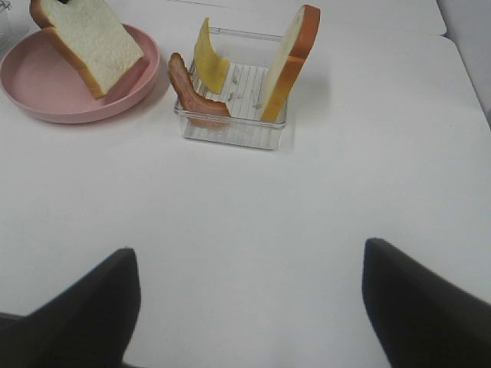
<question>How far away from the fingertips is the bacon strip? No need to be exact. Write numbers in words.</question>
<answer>Thirty-seven centimetres.</answer>
